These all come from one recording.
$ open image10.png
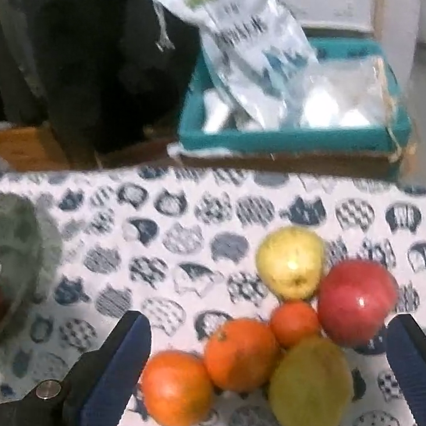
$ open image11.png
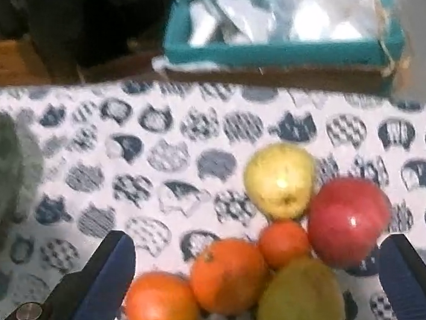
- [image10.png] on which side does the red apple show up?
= right
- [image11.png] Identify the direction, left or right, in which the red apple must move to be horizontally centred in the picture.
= left
